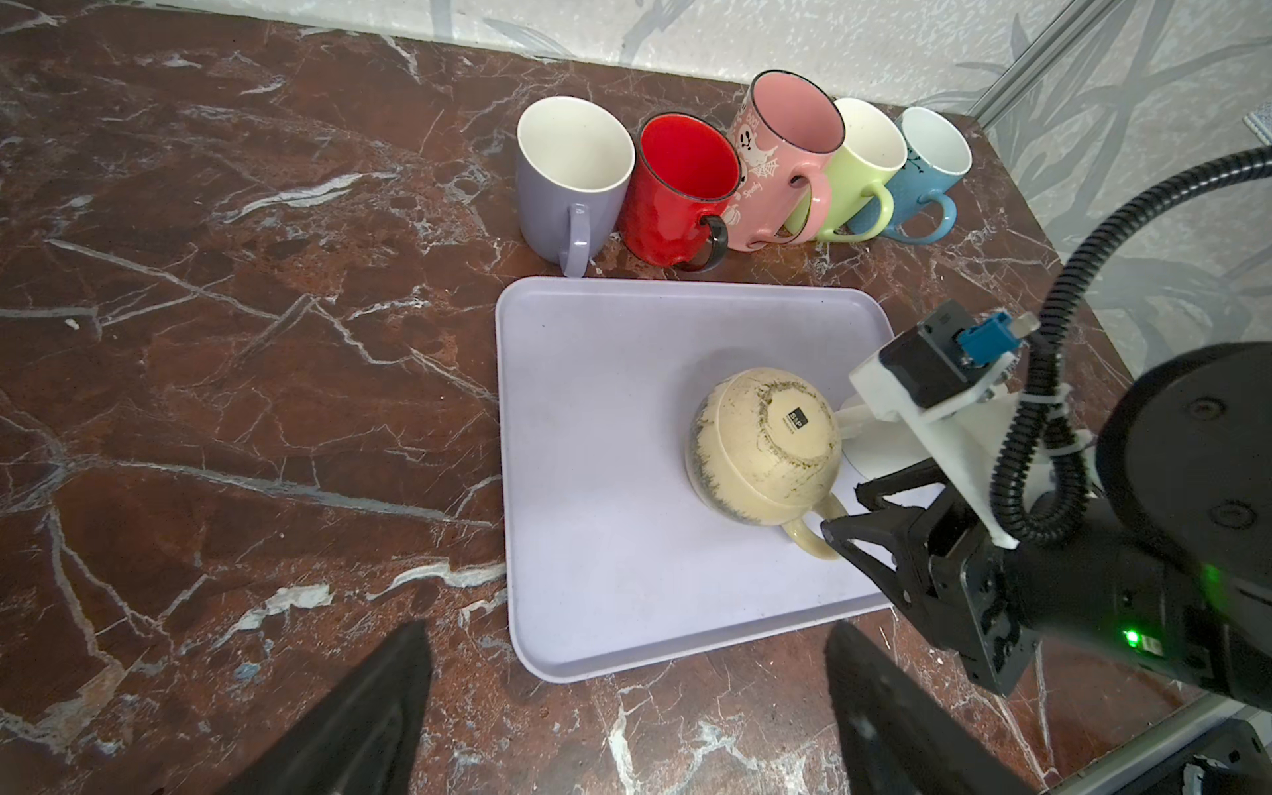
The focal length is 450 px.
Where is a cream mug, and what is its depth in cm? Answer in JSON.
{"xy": [762, 451], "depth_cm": 27.2}
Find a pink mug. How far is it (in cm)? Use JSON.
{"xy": [770, 153], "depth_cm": 35.2}
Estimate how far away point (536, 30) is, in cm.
49.2
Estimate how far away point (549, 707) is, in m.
0.268
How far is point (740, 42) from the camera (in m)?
0.556
